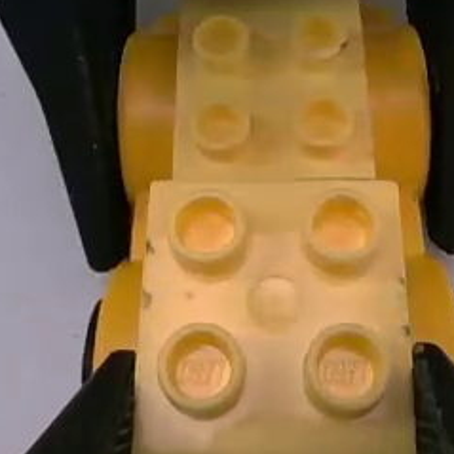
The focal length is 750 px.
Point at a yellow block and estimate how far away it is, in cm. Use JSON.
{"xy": [274, 434], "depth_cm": 8.1}
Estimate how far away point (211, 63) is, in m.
0.118
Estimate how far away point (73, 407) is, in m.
0.076
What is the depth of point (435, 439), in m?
0.072
